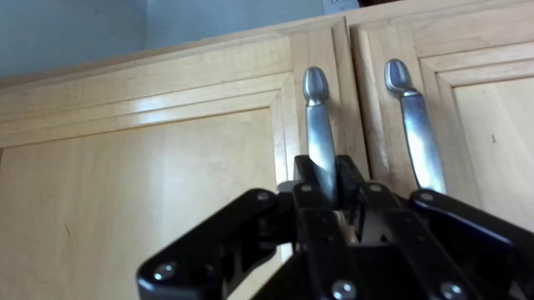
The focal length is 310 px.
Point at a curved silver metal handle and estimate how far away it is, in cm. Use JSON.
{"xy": [321, 150], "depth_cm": 16.2}
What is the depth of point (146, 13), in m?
0.686
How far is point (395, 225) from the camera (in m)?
0.097
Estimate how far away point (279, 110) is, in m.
0.211
